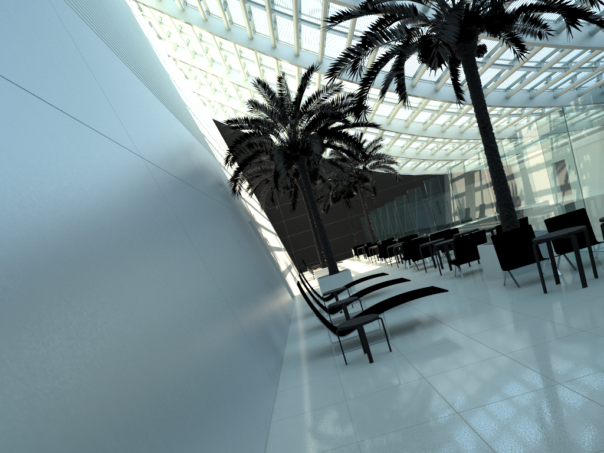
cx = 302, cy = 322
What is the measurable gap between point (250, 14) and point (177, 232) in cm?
1654

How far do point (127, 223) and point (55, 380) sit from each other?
2387 millimetres

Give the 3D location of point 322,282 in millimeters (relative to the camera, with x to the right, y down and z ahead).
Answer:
(620, -1182, 15215)

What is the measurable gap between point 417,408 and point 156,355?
2284mm

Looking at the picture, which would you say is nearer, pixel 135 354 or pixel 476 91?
pixel 135 354

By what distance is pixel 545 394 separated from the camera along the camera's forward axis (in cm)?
390

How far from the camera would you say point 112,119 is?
5.78m

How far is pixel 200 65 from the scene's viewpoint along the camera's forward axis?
26.2m

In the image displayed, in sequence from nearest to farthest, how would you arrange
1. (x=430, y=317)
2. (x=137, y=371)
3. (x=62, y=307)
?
(x=62, y=307), (x=137, y=371), (x=430, y=317)

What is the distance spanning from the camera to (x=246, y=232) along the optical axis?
47.8ft

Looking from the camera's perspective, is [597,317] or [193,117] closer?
[597,317]

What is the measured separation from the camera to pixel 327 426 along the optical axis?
465cm

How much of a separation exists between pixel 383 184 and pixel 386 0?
30.0 meters

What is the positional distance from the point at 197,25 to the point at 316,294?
1422 centimetres

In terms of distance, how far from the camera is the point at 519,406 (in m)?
3.82

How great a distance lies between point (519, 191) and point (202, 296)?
9.17 meters

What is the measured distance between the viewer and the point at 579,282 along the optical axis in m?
7.33

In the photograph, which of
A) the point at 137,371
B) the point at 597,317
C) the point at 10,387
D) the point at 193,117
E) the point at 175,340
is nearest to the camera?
the point at 10,387

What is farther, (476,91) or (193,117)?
(193,117)

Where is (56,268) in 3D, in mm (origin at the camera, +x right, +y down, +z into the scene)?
(-1264, -278, 2645)

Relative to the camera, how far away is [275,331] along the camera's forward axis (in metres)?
9.28

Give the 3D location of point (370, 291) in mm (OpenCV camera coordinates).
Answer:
(1323, -588, 9903)

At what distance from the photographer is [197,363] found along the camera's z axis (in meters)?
4.02
